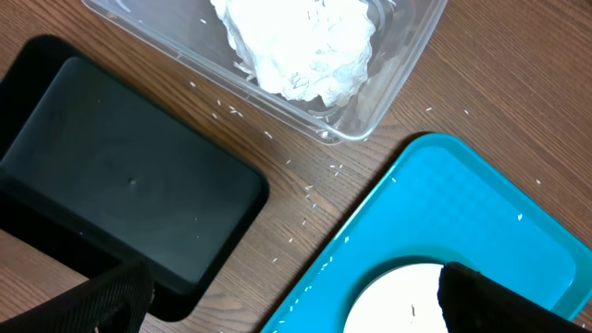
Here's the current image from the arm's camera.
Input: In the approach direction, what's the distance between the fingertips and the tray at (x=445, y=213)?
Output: Looks like 22.8 centimeters.
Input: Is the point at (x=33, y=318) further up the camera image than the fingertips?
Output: No.
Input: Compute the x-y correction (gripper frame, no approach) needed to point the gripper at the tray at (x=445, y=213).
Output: The alignment correction needed for the tray at (x=445, y=213) in the tool frame is 17.8 centimeters right and 13.6 centimeters down.
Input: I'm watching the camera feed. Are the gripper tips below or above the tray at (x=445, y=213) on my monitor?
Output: The gripper tips appear below the tray at (x=445, y=213) in the picture.
